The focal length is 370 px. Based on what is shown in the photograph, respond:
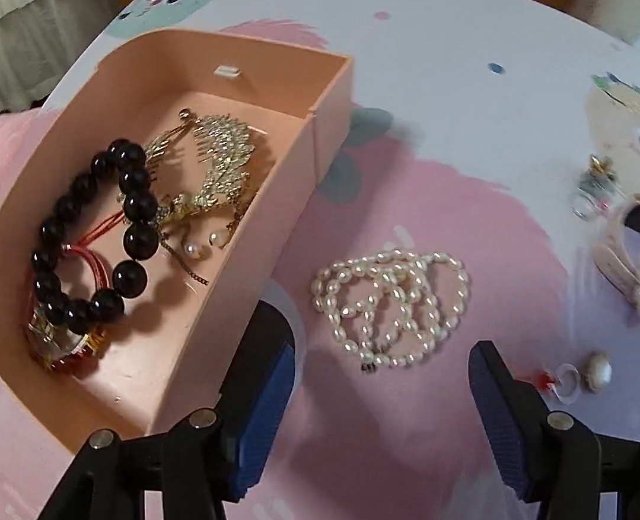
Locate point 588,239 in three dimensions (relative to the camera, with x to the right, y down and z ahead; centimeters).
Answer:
(13.7, -1.1, 15.1)

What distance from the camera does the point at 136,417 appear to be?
13.2 cm

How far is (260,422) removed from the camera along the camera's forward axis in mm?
81

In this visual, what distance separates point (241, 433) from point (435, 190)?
136 mm

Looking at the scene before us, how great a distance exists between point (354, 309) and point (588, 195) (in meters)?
0.145

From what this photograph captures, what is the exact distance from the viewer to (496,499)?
0.113m

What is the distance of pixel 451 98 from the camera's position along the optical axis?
0.186 m

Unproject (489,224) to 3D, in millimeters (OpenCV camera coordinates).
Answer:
(78, -17, 156)

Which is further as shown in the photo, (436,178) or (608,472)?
(436,178)

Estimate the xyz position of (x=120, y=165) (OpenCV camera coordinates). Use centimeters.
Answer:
(-9.6, -4.3, 15.1)

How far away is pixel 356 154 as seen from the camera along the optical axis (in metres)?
0.173

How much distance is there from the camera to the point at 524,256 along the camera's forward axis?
0.491ft

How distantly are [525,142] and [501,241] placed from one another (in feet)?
0.227

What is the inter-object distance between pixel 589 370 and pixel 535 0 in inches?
30.29

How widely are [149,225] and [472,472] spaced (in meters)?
0.164

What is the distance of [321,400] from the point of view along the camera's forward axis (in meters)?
0.134

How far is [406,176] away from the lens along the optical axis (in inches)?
6.59

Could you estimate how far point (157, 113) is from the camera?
0.186 metres

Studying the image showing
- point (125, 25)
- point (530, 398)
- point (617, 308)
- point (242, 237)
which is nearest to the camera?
point (530, 398)

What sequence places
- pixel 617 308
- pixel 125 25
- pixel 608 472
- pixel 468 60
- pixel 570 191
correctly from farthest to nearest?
pixel 125 25 > pixel 468 60 > pixel 570 191 > pixel 617 308 > pixel 608 472

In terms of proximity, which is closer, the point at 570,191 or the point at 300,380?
the point at 300,380

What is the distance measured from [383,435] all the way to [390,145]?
13.4 centimetres

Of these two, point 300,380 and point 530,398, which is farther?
point 300,380
